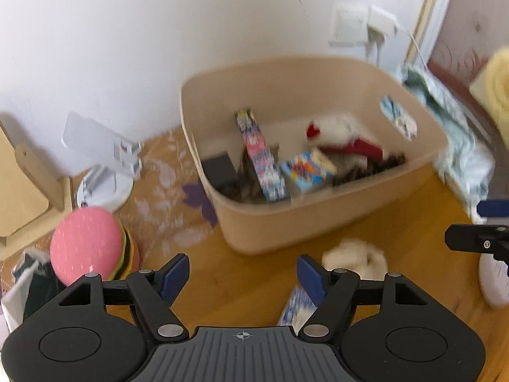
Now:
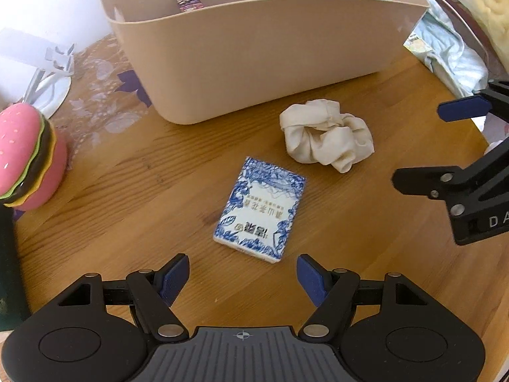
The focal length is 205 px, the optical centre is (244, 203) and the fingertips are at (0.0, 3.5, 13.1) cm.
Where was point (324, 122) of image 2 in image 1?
[352, 265]
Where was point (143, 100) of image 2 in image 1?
[207, 219]
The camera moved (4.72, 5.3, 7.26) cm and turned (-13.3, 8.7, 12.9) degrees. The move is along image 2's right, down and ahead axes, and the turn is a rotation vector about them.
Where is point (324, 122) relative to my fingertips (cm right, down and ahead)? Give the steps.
Match in image 1: (352, 265)
Lens distortion: too large to triangulate
Depth ~ 14.2 cm
Right of the camera ~ 6.3 cm
Down from the camera ~ -6.3 cm
From the fingertips = (right, down, depth) - fingertips = (6.3, -6.3, 14.2) - (0.0, 3.5, 13.1) = (6.3, -9.8, 1.1) cm
Would the fingertips close on that exact spot? no
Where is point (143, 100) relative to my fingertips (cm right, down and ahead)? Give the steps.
Match in image 1: (207, 219)
Lens distortion: too large to triangulate
Depth ~ 17.7 cm
Right of the camera ~ -10.7 cm
Down from the camera ~ -10.9 cm
From the fingertips = (right, down, depth) - fingertips = (-10.7, -10.9, 17.7) - (0.0, 3.5, 13.1) = (-10.7, -14.4, 4.6) cm
Would the fingertips close on that exact spot? no
